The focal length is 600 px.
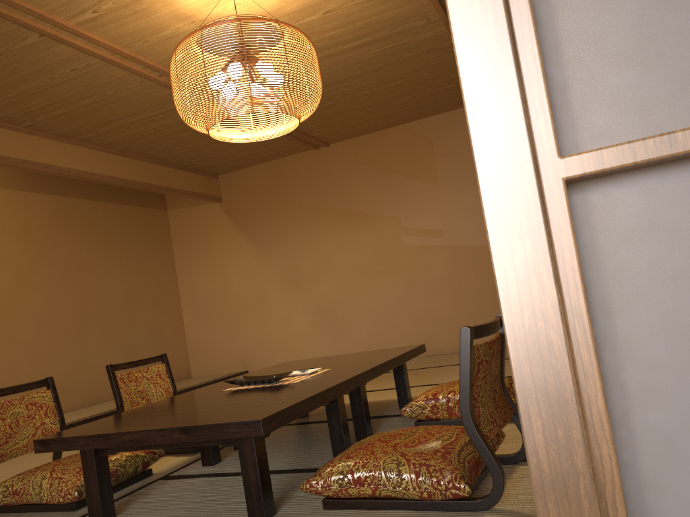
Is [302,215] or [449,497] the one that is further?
[302,215]

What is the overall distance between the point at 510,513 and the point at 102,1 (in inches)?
125

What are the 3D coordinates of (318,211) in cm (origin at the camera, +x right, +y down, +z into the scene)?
(-30, -68, 683)

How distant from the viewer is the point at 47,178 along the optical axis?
5982 millimetres

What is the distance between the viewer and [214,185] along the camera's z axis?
723 cm

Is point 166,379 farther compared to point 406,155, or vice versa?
point 406,155

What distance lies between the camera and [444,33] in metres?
4.33

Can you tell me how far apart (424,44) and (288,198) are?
9.58 ft

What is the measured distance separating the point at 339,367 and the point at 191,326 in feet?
15.9

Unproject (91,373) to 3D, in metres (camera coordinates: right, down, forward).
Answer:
(-2.58, 1.05, 6.07)

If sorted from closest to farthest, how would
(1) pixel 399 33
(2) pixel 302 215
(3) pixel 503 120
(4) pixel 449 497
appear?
(3) pixel 503 120
(4) pixel 449 497
(1) pixel 399 33
(2) pixel 302 215

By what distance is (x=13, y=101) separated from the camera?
169 inches

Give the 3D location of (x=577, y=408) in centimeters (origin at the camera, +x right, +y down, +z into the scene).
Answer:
(10, 6, 25)

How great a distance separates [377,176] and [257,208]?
1.55 meters

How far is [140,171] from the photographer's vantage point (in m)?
6.03

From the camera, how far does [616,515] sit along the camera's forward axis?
9.6 inches

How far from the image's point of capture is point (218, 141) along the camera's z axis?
6.01m

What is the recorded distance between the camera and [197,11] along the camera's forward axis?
3485mm

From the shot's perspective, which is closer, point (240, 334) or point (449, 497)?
point (449, 497)

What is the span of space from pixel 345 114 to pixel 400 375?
3112mm

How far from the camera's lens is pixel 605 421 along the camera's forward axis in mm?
246

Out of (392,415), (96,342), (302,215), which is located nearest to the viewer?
(392,415)

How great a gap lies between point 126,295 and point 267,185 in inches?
80.3
